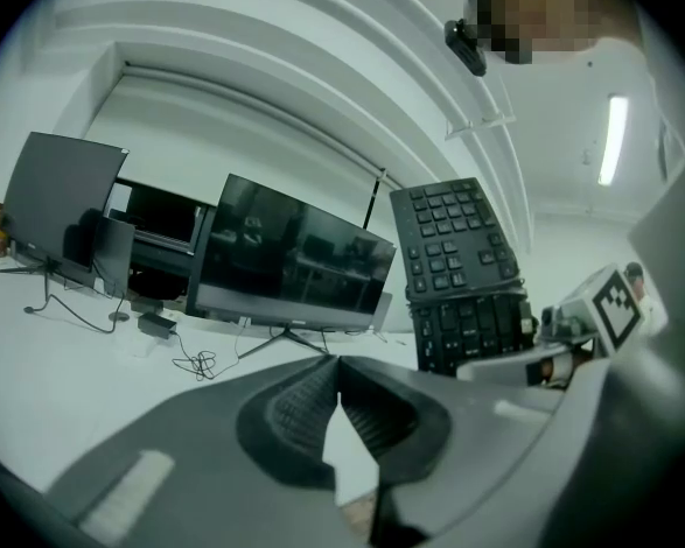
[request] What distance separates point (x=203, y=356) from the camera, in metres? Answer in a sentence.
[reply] From the lens, point (x=203, y=356) is about 0.36 m away.
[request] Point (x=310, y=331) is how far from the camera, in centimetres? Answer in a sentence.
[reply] From the lens, point (x=310, y=331) is about 75 cm away.
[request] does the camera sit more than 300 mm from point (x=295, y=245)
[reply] Yes
